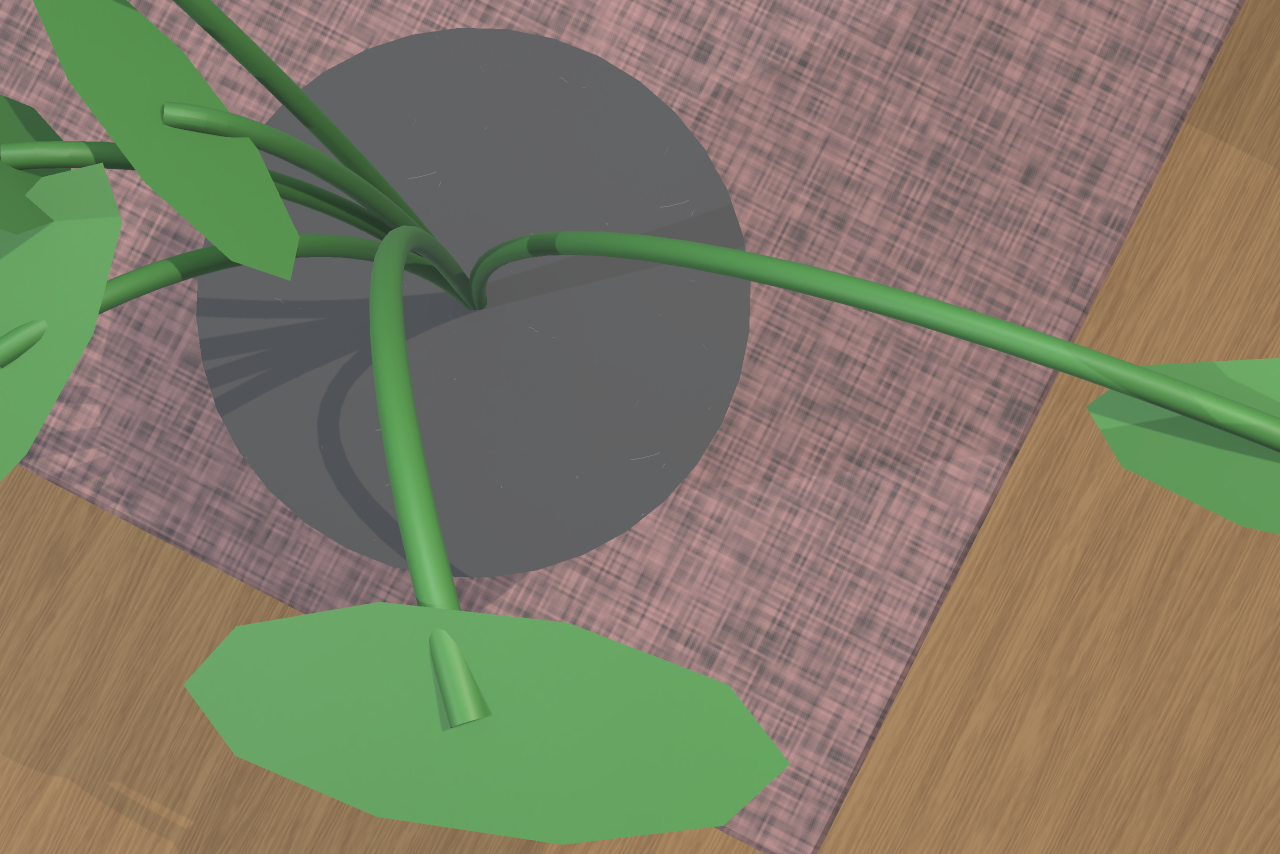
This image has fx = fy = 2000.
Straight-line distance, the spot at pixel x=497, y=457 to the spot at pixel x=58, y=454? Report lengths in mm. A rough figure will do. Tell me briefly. approx 184 millimetres
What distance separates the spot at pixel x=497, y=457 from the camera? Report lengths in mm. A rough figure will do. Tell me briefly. Somewhere near 475 millimetres.
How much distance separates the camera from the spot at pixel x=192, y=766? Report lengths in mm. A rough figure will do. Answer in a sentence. The spot at pixel x=192, y=766 sits about 1190 millimetres away.
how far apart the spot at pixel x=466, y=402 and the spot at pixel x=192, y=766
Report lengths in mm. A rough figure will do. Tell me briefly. approx 777 millimetres
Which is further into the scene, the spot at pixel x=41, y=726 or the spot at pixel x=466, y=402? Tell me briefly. Looks like the spot at pixel x=41, y=726.
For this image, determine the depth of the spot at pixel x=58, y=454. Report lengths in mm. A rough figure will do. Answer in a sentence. The camera is 595 millimetres from the spot at pixel x=58, y=454.
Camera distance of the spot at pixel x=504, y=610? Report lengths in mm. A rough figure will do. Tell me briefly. Close to 591 millimetres.
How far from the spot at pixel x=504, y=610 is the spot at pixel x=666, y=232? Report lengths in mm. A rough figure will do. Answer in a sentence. The distance is about 157 millimetres.
